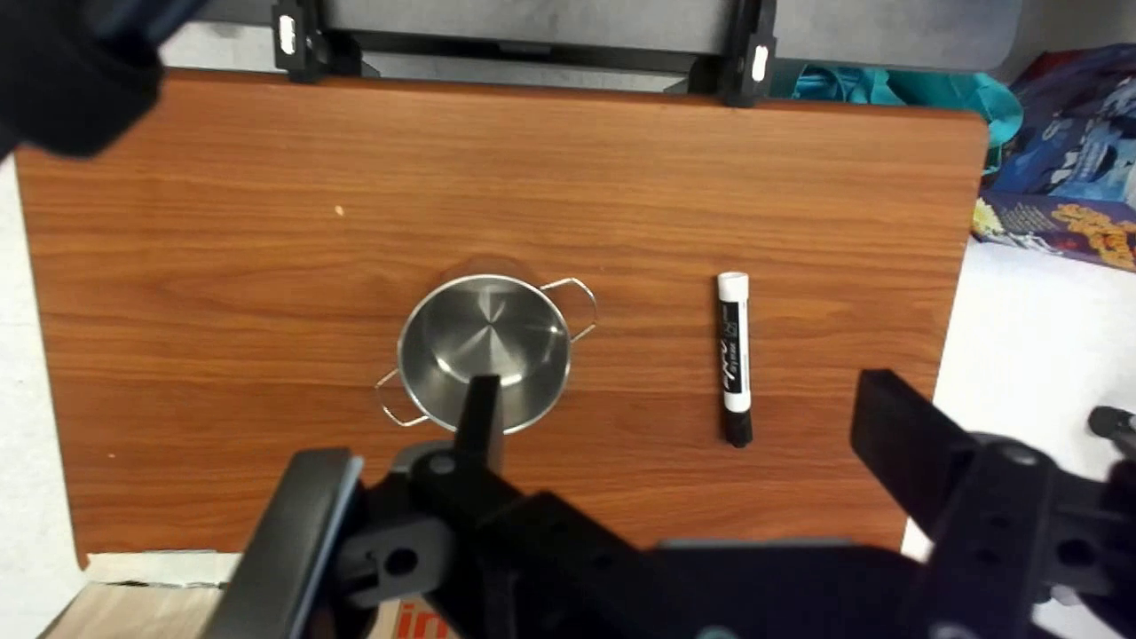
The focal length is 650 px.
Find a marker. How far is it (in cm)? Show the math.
Location: (734, 354)
Edges: (731, 271), (736, 447)
Size in the image = √((736 − 731)² + (447 − 271)²) = 176 px
Actual size ≈ 12.5 cm
Depth = focal length × actual size / size in the image = 650 × 12.5 / 176 = 46.2 cm
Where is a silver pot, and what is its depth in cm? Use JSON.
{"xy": [480, 336], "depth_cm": 43.2}
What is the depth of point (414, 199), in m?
0.407
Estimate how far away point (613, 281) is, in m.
0.428
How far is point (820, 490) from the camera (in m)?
0.476
